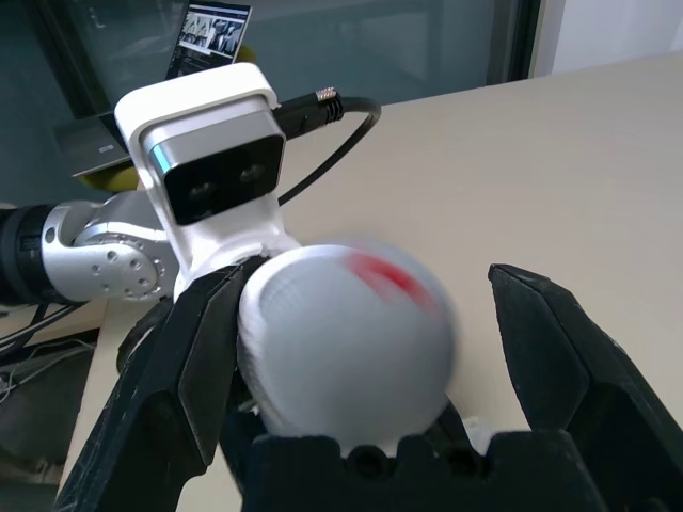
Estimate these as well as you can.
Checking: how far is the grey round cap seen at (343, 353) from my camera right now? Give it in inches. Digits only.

4.8

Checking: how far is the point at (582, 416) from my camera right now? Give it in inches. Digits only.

3.1

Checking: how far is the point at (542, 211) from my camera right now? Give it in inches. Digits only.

17.8

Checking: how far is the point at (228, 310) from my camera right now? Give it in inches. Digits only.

4.3

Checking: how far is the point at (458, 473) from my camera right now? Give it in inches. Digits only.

2.4

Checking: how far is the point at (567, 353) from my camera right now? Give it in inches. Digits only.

3.3

